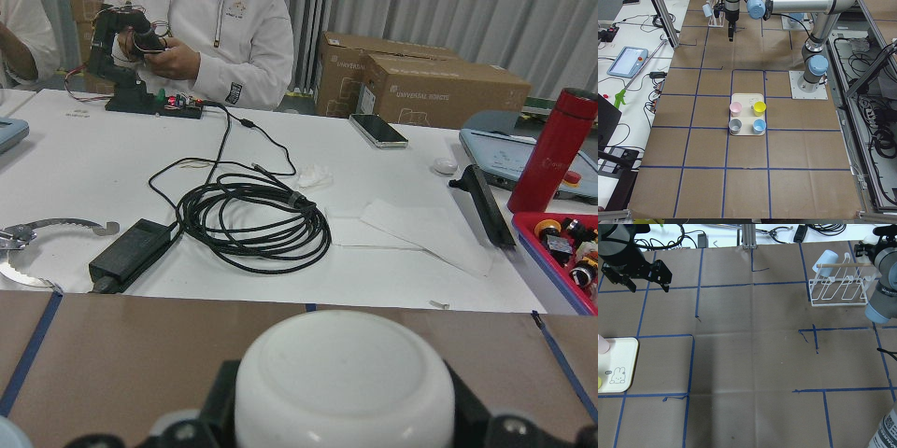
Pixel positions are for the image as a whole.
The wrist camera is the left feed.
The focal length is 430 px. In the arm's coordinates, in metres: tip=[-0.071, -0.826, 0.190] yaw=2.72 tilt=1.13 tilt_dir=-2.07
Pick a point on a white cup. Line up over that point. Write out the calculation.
White cup: at (344, 379)
Going straight down, the gripper lands at: (332, 380)
Offset right in the picture ≈ -0.006 m, ignoring height (the point only appears right of the landing spot because of the viewpoint)
Offset up in the picture ≈ -0.031 m
Picture right, in the arm's axes = (cos(yaw), sin(yaw)) = (cos(2.72), sin(2.72)) = (-0.912, 0.409)
Picture up, in the arm's axes = (-sin(yaw), cos(yaw)) = (-0.409, -0.912)
Move = offset right * picture right + offset up * picture up = -0.006 * (-0.912, 0.409) + (-0.031) * (-0.409, -0.912) = (0.018, 0.026) m
Goal = tip + move = (-0.071, -0.826) + (0.018, 0.026) = (-0.053, -0.800) m
Length of the move = sqrt(0.018^2 + 0.026^2) = 0.032 m
Lined up before the move (within 0.02 m)? 0.032 >= 0.02, so no
